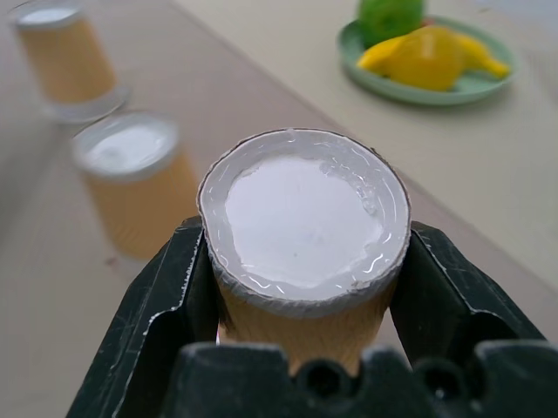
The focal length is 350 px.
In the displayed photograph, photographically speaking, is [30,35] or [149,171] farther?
[30,35]

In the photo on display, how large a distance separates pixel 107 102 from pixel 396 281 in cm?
35.0

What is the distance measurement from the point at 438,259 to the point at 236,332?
4.6 centimetres

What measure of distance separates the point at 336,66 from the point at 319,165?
39.2 centimetres

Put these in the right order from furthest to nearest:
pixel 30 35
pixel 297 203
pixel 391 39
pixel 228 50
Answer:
1. pixel 228 50
2. pixel 391 39
3. pixel 30 35
4. pixel 297 203

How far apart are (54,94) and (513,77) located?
502 millimetres

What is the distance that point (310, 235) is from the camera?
0.250 feet

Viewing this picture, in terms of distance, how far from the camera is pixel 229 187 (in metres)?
0.083

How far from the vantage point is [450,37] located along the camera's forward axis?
333mm

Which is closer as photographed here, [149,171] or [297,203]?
[297,203]

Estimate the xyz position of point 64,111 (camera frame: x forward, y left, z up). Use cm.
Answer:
(32.5, 20.0, 9.2)

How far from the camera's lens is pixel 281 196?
83 millimetres

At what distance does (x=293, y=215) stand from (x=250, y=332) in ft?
0.090

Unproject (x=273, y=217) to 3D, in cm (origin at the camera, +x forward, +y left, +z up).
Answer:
(7.9, 0.0, -0.2)

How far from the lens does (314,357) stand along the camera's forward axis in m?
0.077

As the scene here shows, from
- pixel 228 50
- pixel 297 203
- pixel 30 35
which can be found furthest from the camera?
pixel 228 50

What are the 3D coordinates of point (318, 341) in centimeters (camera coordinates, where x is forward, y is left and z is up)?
(7.3, -0.9, -2.8)

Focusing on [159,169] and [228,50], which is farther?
[228,50]

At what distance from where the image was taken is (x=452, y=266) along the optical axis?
6.7 cm

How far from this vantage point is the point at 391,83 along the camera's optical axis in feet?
1.141

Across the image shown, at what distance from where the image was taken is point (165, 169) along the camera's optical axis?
0.190 m

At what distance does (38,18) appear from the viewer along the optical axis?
27.6 cm
